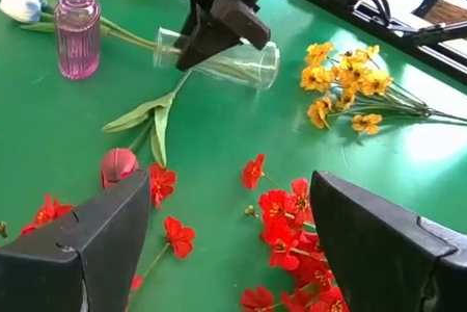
quick check: the pink ribbed vase at (75, 33) left or right of the tool tip
(A) right
(B) left
B
What is the forward (approach-axis) distance from the jaw tips to the pink ribbed vase at (75, 33)?
(A) 12.2 centimeters
(B) 112.3 centimeters
(C) 53.6 centimeters
(D) 25.6 centimeters
D
how much further forward from the jaw tips to the red tulip bud at (119, 165)
(A) 12.0 centimeters
(B) 24.0 centimeters
(C) 17.0 centimeters
C
What side-to-side motion aligns the claw with the red tulip bud at (119, 165)?
(A) 7.2 centimeters to the right
(B) 7.2 centimeters to the left
B
